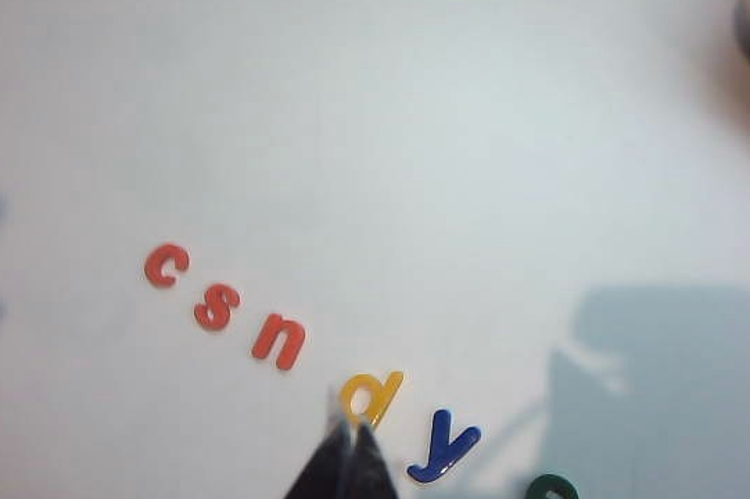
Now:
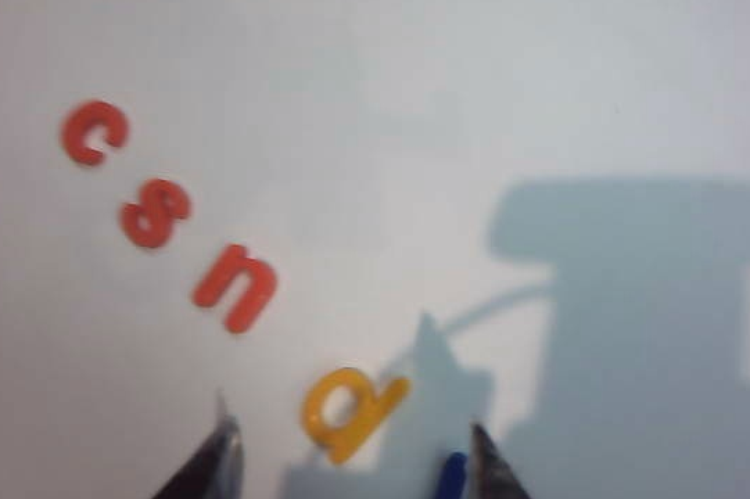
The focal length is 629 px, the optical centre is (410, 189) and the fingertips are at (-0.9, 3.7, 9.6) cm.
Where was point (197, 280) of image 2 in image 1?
[252, 342]
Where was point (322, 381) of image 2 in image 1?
[345, 387]
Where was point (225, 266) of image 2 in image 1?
[269, 329]
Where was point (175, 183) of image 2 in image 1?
[228, 286]
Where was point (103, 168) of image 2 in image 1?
[174, 286]
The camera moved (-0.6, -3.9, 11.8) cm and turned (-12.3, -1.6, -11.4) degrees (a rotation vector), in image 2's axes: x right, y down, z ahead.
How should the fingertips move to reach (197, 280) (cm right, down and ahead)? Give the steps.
Match in image 1: (252, 342)
Lens distortion: small
Corrected for the turn = (252, 342) rotated by (12.3, 1.6, 11.4) degrees = (261, 173)
Parallax in y = 173 - 280 = -107 px
Pixels from centre = 173 - 189 = -16 px
Depth = (focal length * move down - pixels from centre * move ahead) / parallax = (629 * (-3.9) - (-16) * 11.8) / (-107) = (-2453.1 - (-188.8)) / (-107) = -2264.3 / (-107) = 21.2 cm
Right of the camera = (x - centre x) * depth / focal length = (197 - 410) * 21.2 / 629 = -7.2 cm
Down from the camera = (y - centre y) * depth / focal length = (280 - 189) * 21.2 / 629 = 3.1 cm
Offset = (right, down, depth) - fingertips = (-7.2, 3.1, 21.2) - (-0.9, 3.7, 9.6) = (-6.3, -0.6, 11.6) cm
Between the fingers? no
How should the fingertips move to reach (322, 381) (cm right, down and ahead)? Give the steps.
Match in image 1: (345, 387)
Lens distortion: small
Corrected for the turn = (345, 387) rotated by (12.3, 1.6, 11.4) degrees = (342, 232)
Parallax in y = 232 - 381 = -149 px
Pixels from centre = 232 - 189 = 43 px
Depth = (focal length * move down - pixels from centre * move ahead) / parallax = (629 * (-3.9) - 43 * 11.8) / (-149) = (-2453.1 - 507.4) / (-149) = -2960.5 / (-149) = 19.9 cm
Right of the camera = (x - centre x) * depth / focal length = (322 - 410) * 19.9 / 629 = -2.8 cm
Down from the camera = (y - centre y) * depth / focal length = (381 - 189) * 19.9 / 629 = 6.1 cm
Offset = (right, down, depth) - fingertips = (-2.8, 6.1, 19.9) - (-0.9, 3.7, 9.6) = (-1.9, 2.4, 10.3) cm
Between the fingers? no
